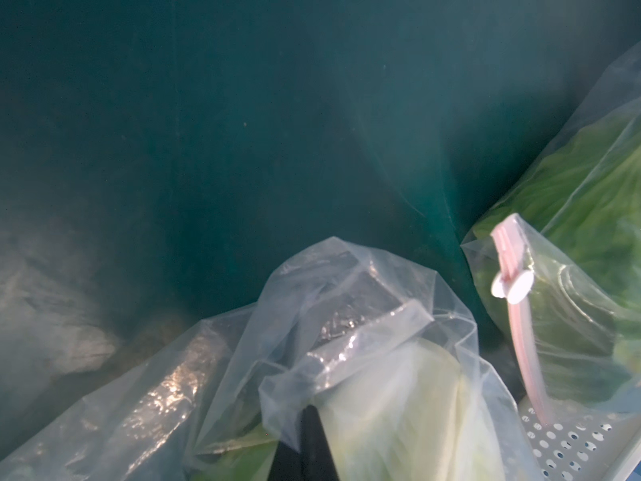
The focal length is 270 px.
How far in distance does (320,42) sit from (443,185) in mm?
92

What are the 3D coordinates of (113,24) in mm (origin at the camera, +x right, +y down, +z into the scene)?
(-55, -54, 71)

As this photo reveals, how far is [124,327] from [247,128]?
79 millimetres

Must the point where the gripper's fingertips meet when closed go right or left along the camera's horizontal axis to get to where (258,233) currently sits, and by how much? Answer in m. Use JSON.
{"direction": "left", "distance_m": 0.019}

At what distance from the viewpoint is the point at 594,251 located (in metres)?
0.12

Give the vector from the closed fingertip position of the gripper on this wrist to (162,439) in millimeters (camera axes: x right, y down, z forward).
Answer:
(-57, 17, 7)

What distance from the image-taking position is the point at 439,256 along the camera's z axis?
16.7cm

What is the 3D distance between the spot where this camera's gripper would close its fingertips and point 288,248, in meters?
0.06

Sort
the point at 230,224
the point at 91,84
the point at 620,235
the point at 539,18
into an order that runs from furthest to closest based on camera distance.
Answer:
the point at 539,18 > the point at 620,235 > the point at 230,224 > the point at 91,84

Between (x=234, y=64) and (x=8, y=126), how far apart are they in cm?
6.2

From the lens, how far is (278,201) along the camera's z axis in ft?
0.35

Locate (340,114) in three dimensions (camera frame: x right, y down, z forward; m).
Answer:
(0.007, -0.046, 0.111)

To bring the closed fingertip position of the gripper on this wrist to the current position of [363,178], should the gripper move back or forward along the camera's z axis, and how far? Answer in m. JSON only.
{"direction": "forward", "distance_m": 0.033}

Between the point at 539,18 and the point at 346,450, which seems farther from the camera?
the point at 539,18

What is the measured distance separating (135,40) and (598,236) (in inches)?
7.35

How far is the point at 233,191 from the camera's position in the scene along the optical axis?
98mm

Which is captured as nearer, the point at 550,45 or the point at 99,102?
the point at 99,102

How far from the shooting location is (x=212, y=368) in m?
0.10

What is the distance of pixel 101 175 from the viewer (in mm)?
77

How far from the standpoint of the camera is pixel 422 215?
0.15m

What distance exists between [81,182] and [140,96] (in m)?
0.03

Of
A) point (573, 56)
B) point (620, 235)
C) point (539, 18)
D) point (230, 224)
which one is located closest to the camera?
point (230, 224)

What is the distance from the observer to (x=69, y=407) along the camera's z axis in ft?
0.29

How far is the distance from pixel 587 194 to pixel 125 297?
0.20 m

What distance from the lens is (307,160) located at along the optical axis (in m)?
0.11

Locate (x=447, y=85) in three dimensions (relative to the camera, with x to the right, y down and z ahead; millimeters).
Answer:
(58, -66, 133)

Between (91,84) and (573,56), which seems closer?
(91,84)
